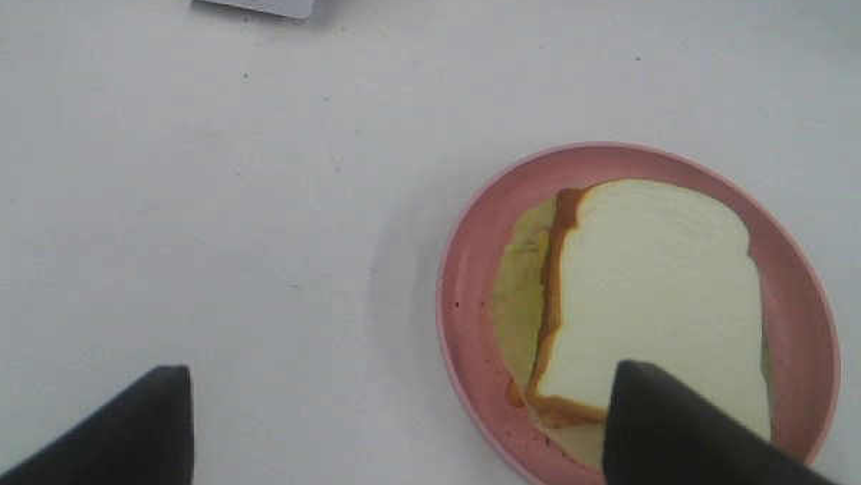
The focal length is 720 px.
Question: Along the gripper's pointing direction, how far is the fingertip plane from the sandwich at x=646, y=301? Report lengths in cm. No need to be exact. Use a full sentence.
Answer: The forward offset of the sandwich at x=646, y=301 from the gripper's fingertips along the approach axis is 21 centimeters.

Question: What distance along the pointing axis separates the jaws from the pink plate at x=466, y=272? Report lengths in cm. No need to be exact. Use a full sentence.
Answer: Along the tool axis, the pink plate at x=466, y=272 sits beyond the tool tip by 26 centimeters.

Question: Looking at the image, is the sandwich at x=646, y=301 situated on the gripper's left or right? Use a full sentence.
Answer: To bring the tool in line with the sandwich at x=646, y=301, nudge it right.

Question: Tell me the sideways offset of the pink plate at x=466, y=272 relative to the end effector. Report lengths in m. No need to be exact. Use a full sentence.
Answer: The sideways correction needed to align the end effector with the pink plate at x=466, y=272 is 0.04 meters right.

